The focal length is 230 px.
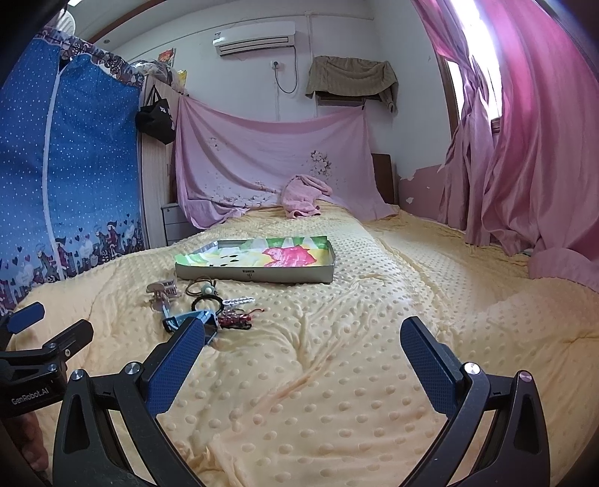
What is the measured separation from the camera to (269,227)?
1.056 meters

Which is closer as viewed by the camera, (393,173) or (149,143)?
(149,143)

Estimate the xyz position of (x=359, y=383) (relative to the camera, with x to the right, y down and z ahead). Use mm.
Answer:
(58, 129, 196)

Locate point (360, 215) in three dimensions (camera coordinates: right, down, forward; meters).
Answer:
(0.428, -0.267, 1.597)

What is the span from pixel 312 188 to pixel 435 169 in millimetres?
861

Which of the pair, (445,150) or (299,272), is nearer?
(299,272)

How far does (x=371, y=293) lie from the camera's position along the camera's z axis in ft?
1.238

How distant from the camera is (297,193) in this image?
4.935 feet

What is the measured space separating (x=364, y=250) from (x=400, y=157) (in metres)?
1.558

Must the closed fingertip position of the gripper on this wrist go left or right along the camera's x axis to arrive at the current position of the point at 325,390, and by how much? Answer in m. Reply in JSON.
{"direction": "right", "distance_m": 0.023}

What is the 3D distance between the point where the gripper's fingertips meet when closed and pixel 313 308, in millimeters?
216

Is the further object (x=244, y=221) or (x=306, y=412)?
(x=244, y=221)

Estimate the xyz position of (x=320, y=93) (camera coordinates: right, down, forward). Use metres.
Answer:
(0.175, -1.438, 1.717)

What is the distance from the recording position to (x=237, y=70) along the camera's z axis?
1660 millimetres

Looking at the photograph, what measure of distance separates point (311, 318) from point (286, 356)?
7.5cm

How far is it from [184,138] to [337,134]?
1.334 metres

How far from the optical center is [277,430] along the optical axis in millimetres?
151

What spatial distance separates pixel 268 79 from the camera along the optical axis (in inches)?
66.75

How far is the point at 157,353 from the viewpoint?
0.070 meters

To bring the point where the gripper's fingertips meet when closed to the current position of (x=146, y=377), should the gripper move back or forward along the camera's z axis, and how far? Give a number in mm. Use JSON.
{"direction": "back", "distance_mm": 73}

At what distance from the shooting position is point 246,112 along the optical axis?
1.773 meters

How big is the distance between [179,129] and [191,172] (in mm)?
484

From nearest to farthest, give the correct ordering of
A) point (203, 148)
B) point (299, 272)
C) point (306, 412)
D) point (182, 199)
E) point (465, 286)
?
point (306, 412) → point (299, 272) → point (465, 286) → point (182, 199) → point (203, 148)

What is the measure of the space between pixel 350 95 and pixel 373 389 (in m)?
2.122

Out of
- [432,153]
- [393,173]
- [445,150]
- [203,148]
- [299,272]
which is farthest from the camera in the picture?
[393,173]

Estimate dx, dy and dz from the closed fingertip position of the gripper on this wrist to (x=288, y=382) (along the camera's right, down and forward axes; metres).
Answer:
(-0.013, 0.093, 0.075)

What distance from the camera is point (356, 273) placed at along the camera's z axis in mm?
491
